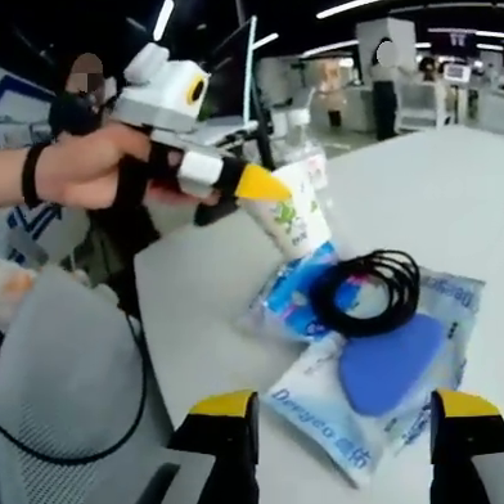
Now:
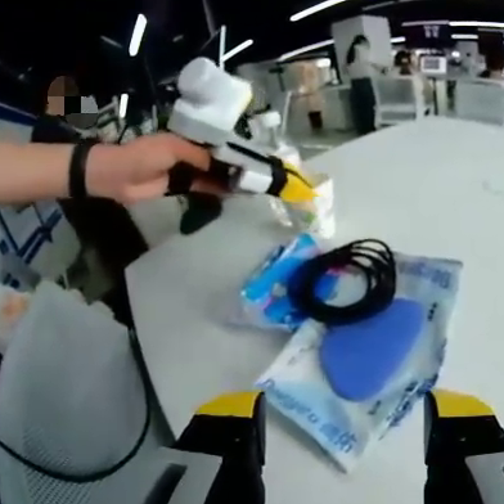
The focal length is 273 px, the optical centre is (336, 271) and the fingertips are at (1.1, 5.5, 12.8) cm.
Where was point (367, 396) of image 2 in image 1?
[383, 412]
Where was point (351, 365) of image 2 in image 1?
[369, 379]
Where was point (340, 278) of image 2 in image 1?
[361, 288]
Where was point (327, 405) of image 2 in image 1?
[342, 420]
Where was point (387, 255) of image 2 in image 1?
[412, 268]
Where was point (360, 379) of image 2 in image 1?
[377, 394]
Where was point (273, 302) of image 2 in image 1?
[294, 310]
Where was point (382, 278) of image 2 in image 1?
[405, 291]
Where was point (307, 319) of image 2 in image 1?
[327, 330]
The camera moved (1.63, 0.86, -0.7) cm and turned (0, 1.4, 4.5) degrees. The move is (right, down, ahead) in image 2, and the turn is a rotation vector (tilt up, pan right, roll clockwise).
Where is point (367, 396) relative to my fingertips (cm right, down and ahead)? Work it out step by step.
Match in image 1: (383, 412)
Lens distortion: too large to triangulate
Depth by eye ≈ 19.3 cm
Right of the camera ≈ 2.4 cm
Down from the camera ≈ 9.7 cm
From the fingertips = (right, down, depth) − fingertips = (2.4, 9.7, 19.3) − (1.1, 5.5, 12.8) = (1.3, 4.2, 6.5) cm
Would the fingertips close on that exact spot? no
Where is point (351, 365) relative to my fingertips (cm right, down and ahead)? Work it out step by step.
Match in image 1: (369, 379)
Lens distortion: too large to triangulate
Depth by eye ≈ 21.5 cm
Right of the camera ≈ 1.3 cm
Down from the camera ≈ 7.8 cm
From the fingertips = (right, down, depth) − fingertips = (1.3, 7.8, 21.5) − (1.1, 5.5, 12.8) = (0.2, 2.3, 8.7) cm
Would the fingertips close on that exact spot? no
